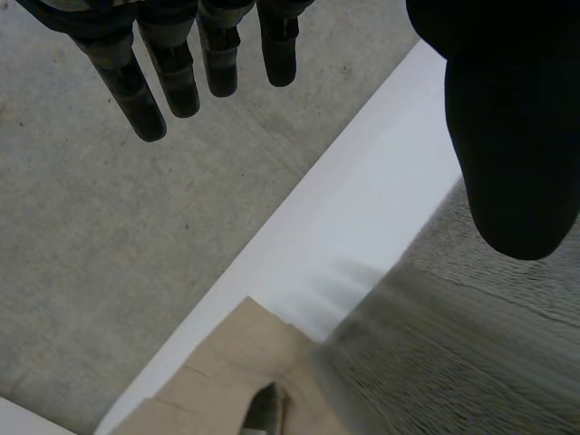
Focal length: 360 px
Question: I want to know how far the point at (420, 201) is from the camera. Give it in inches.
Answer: Roughly 12.6 in

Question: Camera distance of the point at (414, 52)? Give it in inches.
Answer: Roughly 27.8 in

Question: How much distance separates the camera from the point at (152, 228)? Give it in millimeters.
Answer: Roughly 584 mm

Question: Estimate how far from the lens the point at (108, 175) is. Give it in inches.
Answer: Roughly 21.8 in

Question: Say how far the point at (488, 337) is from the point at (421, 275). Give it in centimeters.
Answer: Roughly 7.1 cm

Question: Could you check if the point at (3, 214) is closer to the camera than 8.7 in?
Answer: No

